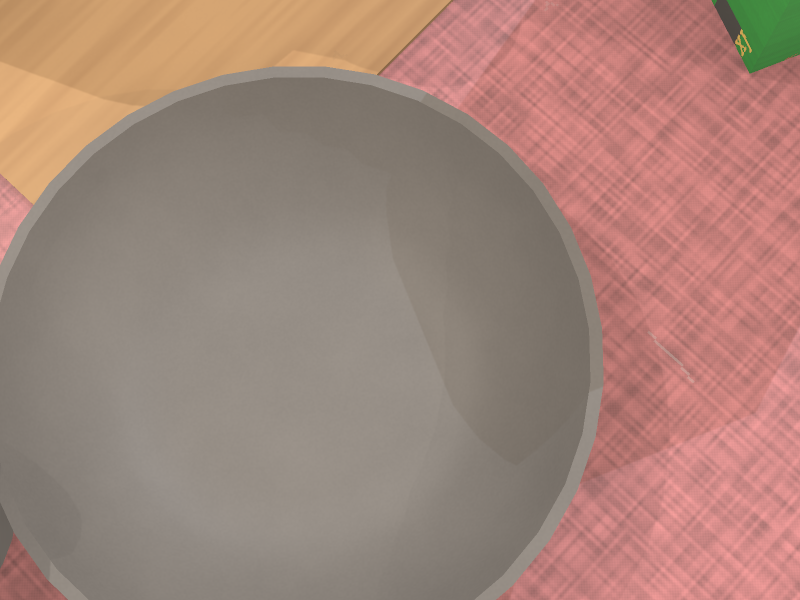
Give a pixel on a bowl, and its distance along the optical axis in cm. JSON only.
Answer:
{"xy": [294, 351], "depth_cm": 30.6}

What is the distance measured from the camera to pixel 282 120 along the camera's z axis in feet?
0.994

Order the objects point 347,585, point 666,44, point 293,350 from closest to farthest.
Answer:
point 347,585 < point 293,350 < point 666,44

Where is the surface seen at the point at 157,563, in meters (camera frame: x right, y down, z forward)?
(-0.058, 0.063, 0.282)

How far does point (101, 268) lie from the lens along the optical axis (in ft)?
0.990

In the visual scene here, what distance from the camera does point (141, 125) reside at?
0.293 metres

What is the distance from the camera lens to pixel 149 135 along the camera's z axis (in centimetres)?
29.6

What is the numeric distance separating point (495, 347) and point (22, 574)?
0.432ft

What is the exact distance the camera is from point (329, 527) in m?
0.294

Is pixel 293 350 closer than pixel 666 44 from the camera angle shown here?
Yes

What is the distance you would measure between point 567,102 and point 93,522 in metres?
0.166

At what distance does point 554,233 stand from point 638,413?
5.5cm

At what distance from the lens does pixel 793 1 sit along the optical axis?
289mm

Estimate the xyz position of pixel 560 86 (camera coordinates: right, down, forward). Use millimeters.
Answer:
(44, -59, 328)

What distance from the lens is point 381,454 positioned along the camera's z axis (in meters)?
0.298

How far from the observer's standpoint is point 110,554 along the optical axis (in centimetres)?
27.8

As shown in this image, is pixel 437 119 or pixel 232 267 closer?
pixel 437 119

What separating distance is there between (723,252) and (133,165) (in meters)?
0.155
